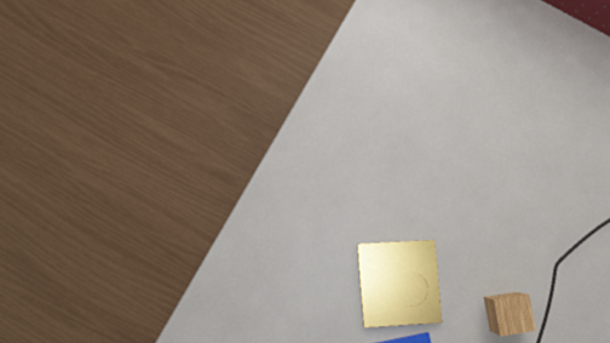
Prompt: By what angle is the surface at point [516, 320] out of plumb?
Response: 90 deg

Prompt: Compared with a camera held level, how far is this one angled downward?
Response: 83 deg

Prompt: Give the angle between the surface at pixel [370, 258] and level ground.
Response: 0 deg

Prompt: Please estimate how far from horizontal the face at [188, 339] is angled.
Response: 0 deg

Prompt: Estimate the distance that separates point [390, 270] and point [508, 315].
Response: 16.2 cm

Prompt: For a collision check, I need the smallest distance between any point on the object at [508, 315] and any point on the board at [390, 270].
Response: 6.2 cm

